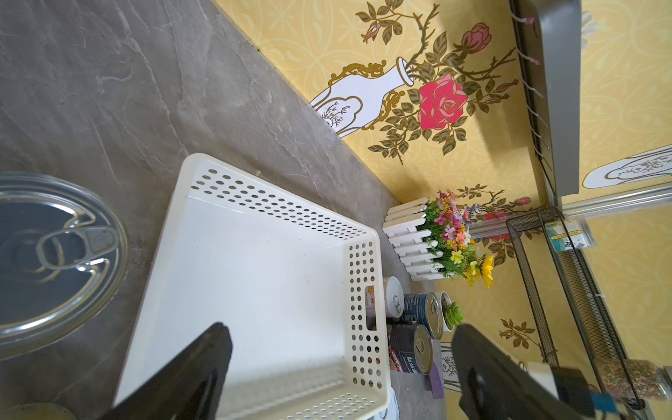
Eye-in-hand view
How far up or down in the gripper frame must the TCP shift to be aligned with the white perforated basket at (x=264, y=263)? Down by 138 millimeters.
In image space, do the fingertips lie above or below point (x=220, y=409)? Above.
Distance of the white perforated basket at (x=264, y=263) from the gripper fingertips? 268 millimeters.
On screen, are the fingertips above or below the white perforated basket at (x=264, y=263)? Below.
